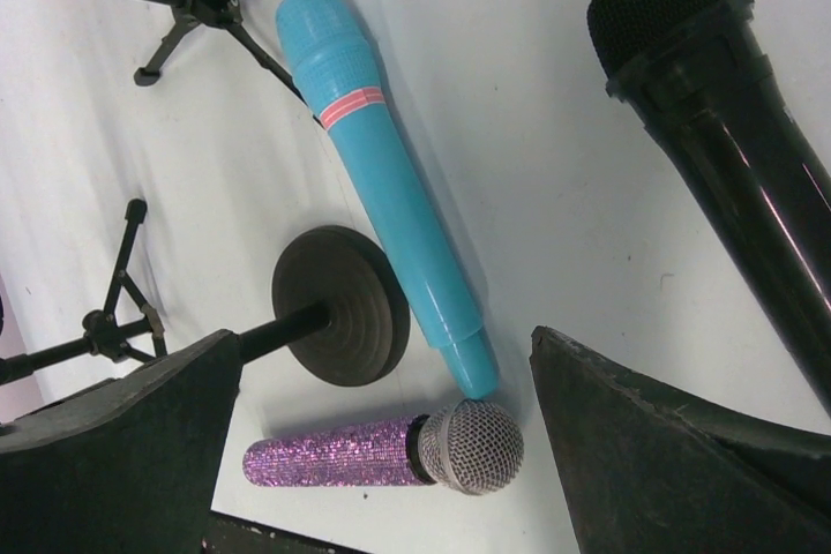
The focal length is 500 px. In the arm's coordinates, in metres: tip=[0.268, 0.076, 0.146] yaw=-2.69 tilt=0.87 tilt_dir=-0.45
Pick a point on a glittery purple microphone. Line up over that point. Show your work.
Glittery purple microphone: pixel (456, 447)
Going straight down, the gripper lands at: (539, 261)
Offset right in the image: about -0.022 m
Offset up in the image: about -0.094 m
Image right, in the arm's axes = (cos(yaw), sin(yaw)) = (cos(-2.69), sin(-2.69)) = (-0.900, -0.436)
Image up, in the arm's axes = (-sin(yaw), cos(yaw)) = (0.436, -0.900)
Move = offset right * image right + offset up * image up = -0.022 * (-0.900, -0.436) + (-0.094) * (0.436, -0.900) = (-0.021, 0.094) m
Goal = tip + move = (0.268, 0.076) + (-0.021, 0.094) = (0.247, 0.170) m
Length of the move = sqrt((-0.021)^2 + 0.094^2) = 0.096 m
Lined up before the move (within 0.02 m)? 0.096 >= 0.02, so no
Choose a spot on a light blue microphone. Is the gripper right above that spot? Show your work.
Light blue microphone: pixel (323, 40)
Going straight down, the gripper lands at: (539, 261)
Offset right in the image: about -0.102 m
Offset up in the image: about 0.108 m
Image right, in the arm's axes = (cos(yaw), sin(yaw)) = (cos(-2.69), sin(-2.69)) = (-0.900, -0.436)
Image up, in the arm's axes = (-sin(yaw), cos(yaw)) = (0.436, -0.900)
Move = offset right * image right + offset up * image up = -0.102 * (-0.900, -0.436) + 0.108 * (0.436, -0.900) = (0.139, -0.053) m
Goal = tip + move = (0.268, 0.076) + (0.139, -0.053) = (0.407, 0.023) m
Length of the move = sqrt(0.139^2 + (-0.053)^2) = 0.149 m
Lined up (within 0.02 m)? 0.149 >= 0.02, so no
